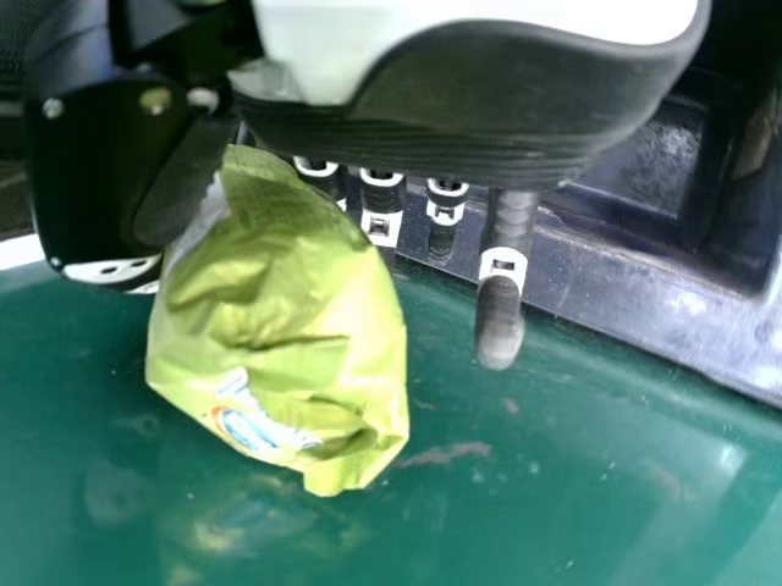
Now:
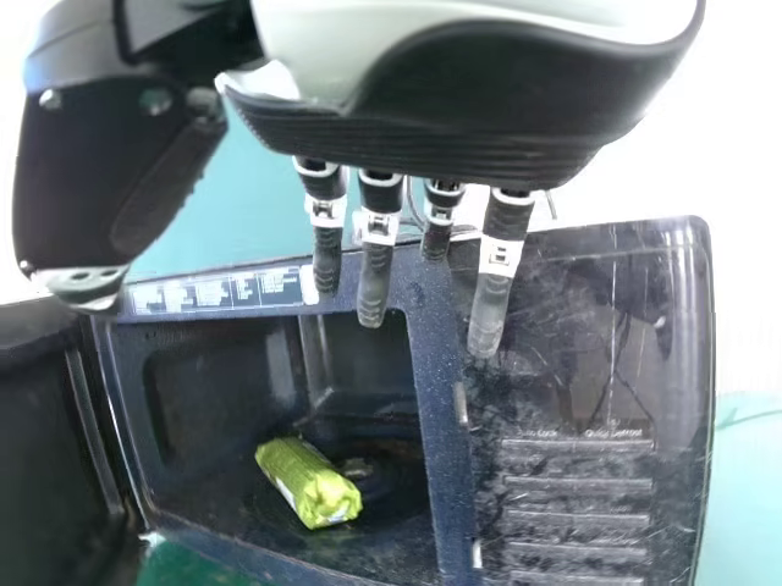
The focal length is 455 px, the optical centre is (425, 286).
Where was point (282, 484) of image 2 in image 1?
hidden
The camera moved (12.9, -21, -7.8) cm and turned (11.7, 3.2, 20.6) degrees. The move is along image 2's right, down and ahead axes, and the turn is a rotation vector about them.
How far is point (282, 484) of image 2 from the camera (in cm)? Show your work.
Match in image 1: hidden, so can't triangulate
Depth by eye ≈ 39.2 cm
